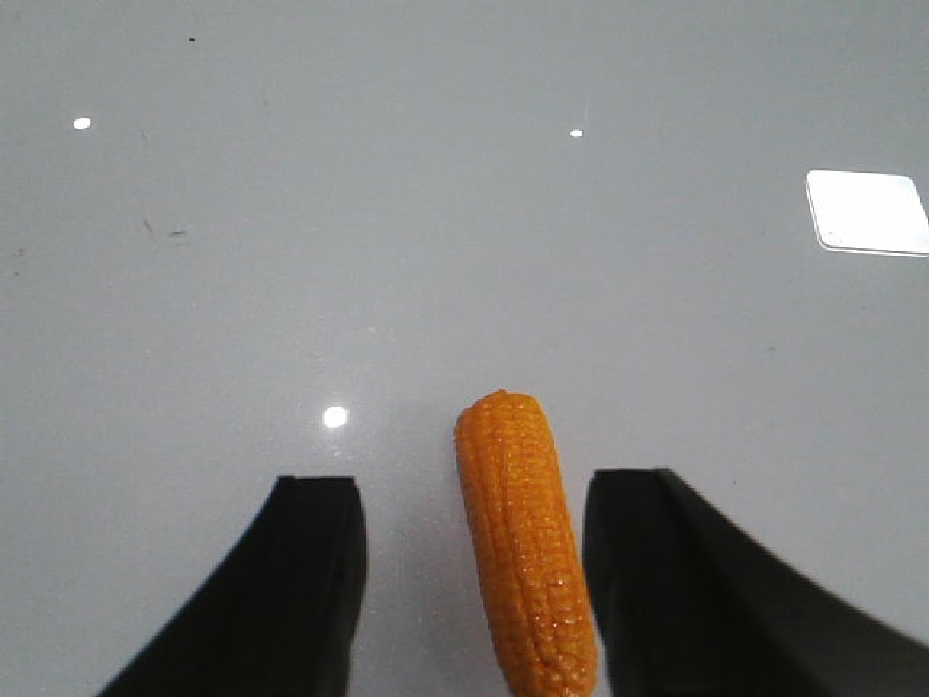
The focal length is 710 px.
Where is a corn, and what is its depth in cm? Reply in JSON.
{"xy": [533, 588], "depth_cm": 26.9}
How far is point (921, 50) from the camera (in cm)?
55.4
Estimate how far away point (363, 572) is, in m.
0.108
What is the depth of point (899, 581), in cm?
30.8
